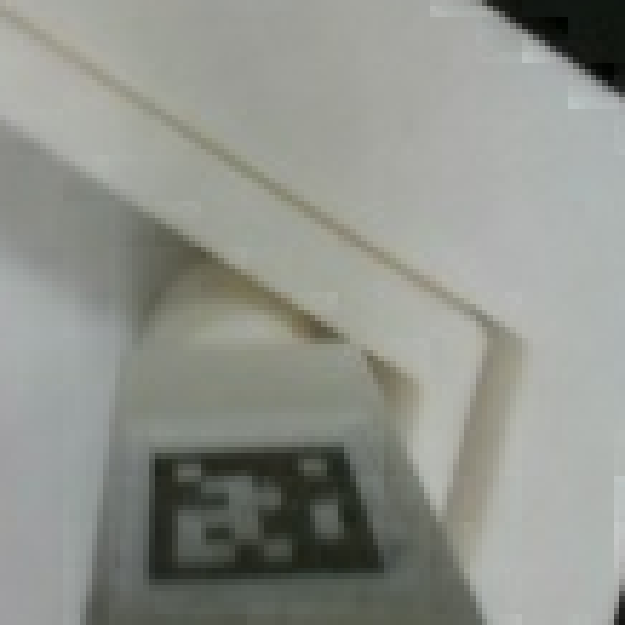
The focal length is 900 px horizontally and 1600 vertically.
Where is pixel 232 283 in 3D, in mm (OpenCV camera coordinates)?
(-11, -2, 126)

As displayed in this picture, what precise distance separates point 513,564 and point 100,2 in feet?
0.225

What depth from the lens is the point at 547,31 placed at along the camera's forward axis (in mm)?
145

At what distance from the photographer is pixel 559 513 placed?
0.126 m

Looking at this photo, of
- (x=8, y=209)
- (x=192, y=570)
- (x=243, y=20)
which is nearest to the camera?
(x=192, y=570)

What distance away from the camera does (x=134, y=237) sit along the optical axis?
0.137 metres

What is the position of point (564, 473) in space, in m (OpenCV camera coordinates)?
(0.033, 0.012, 0.125)

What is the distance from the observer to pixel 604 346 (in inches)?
4.87

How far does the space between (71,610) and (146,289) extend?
0.033 metres

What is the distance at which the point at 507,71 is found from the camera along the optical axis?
4.61 inches

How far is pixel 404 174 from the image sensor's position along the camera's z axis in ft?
0.384

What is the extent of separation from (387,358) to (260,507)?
4.0 centimetres

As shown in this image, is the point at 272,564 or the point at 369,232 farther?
the point at 369,232

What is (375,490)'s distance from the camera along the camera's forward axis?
8.6 centimetres

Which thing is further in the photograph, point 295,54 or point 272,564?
point 295,54

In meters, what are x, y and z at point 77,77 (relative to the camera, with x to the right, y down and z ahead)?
(-0.029, -0.016, 0.109)

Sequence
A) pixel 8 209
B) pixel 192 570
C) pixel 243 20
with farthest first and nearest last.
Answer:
pixel 8 209 > pixel 243 20 > pixel 192 570

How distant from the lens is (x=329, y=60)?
0.373 feet

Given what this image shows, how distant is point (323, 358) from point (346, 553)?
0.126 ft

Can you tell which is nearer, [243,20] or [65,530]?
[243,20]

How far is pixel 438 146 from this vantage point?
0.384 feet
